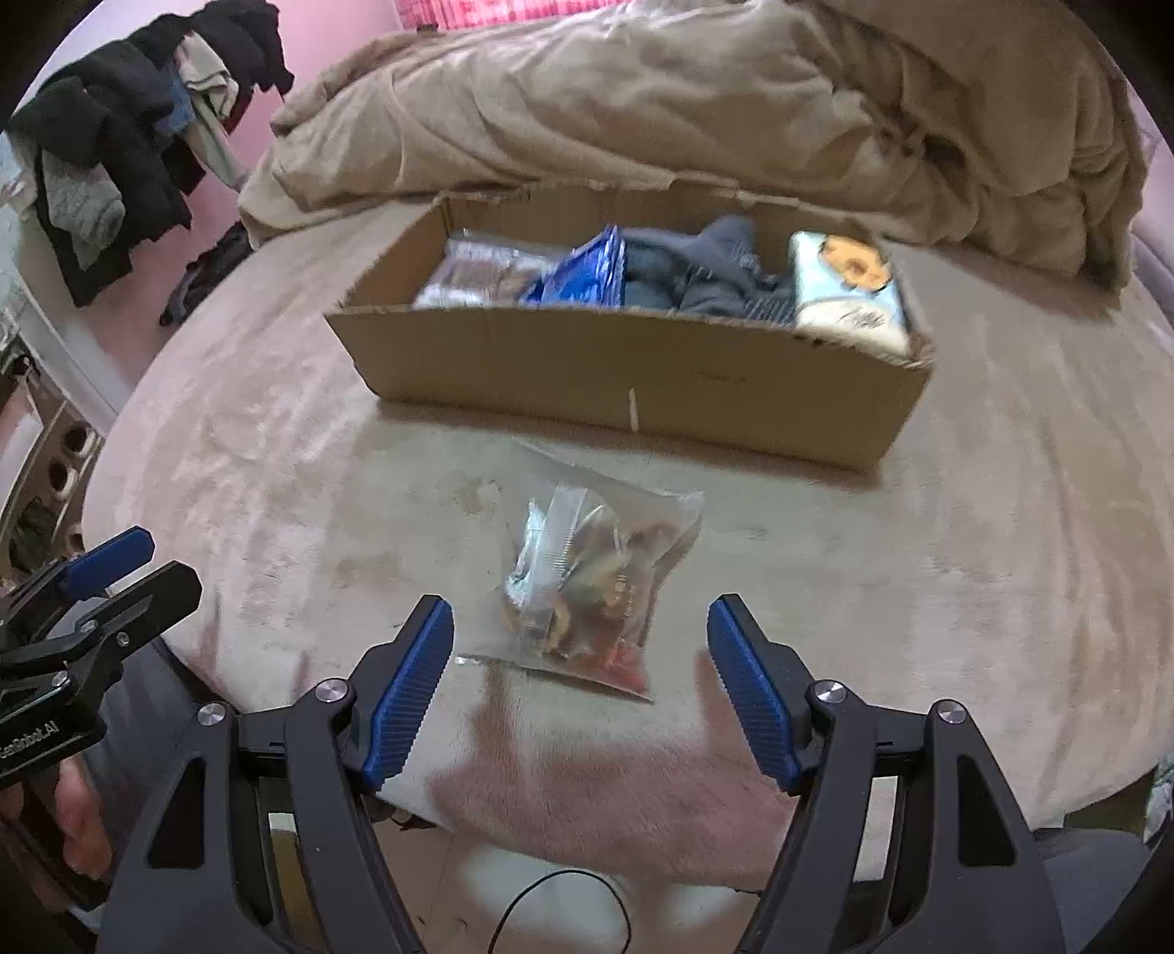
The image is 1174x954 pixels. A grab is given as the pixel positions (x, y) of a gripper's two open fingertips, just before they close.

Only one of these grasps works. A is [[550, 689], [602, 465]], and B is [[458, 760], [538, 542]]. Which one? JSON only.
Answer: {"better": "A", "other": "finger_hits_object"}

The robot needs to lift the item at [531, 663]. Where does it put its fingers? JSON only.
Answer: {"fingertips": [[489, 534], [711, 605]]}

